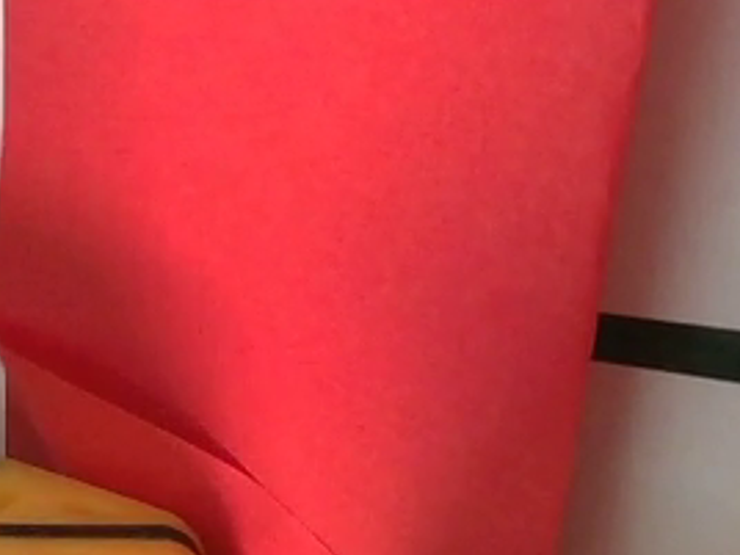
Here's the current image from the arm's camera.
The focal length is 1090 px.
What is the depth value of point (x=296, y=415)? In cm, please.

11.0

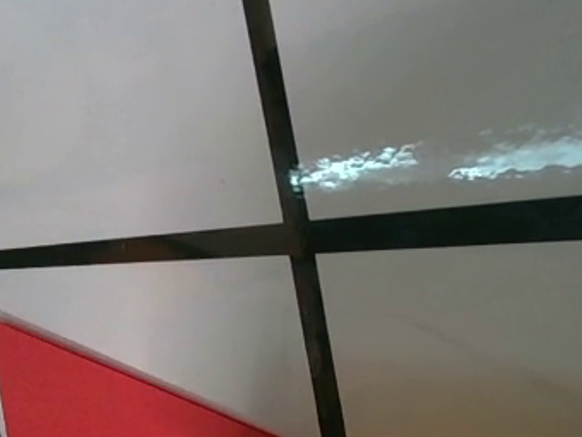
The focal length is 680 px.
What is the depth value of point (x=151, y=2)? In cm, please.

8.9

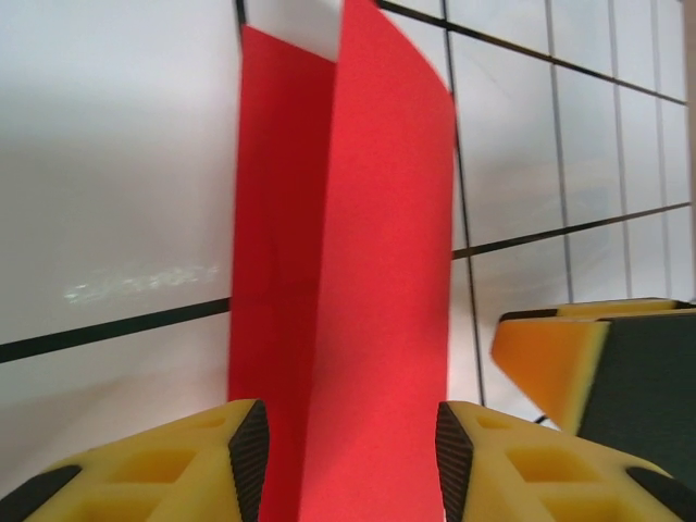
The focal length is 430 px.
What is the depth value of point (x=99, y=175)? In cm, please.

10.3

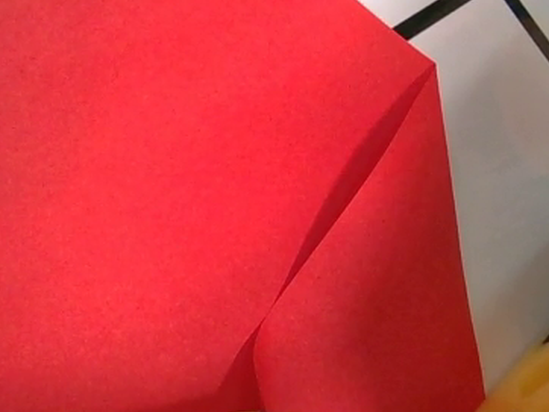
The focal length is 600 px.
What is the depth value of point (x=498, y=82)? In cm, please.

13.0

